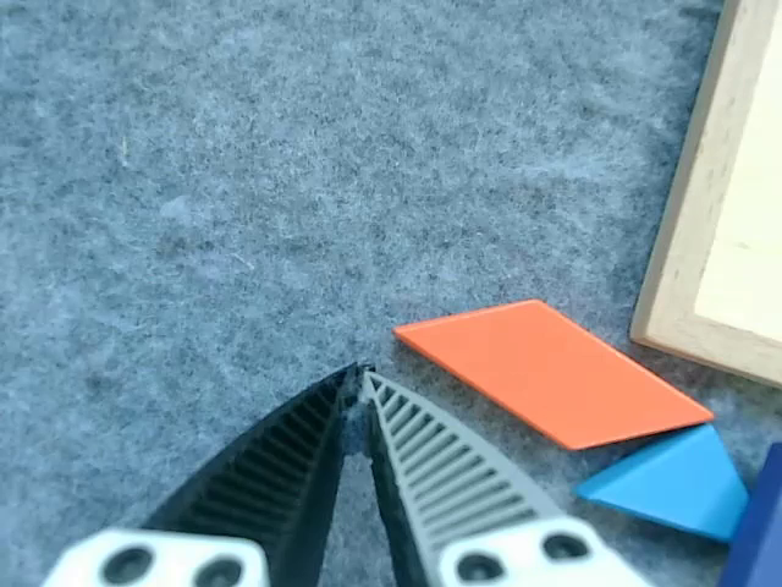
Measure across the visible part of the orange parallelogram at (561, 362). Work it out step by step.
Actual span ≈ 2.4 cm
Edge pixels: (524, 419), (583, 329)
Span in the image = √((583 − 524)² + (419 − 329)²) = 108 px
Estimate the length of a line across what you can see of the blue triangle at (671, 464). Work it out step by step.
Actual span ≈ 2.0 cm
Edge pixels: (654, 520), (681, 433)
Span in the image = √((681 − 654)² + (520 − 433)²) = 91 px
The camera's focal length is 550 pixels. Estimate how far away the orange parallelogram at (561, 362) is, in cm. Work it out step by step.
Distance from the camera = focal length × actual span / span in the image = 550 × 2.4 / 108 = 12.2 cm
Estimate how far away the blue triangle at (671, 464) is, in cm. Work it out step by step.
Distance from the camera = focal length × actual span / span in the image = 550 × 2.0 / 91 = 12.1 cm
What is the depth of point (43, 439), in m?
0.129
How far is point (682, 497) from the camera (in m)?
0.122
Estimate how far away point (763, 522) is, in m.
0.113
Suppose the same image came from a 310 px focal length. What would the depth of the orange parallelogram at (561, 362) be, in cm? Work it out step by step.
Distance from the camera = focal length × actual span / span in the image = 310 × 2.4 / 108 = 6.9 cm
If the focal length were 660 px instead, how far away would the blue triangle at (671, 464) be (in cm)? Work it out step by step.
Distance from the camera = focal length × actual span / span in the image = 660 × 2.0 / 91 = 14.5 cm
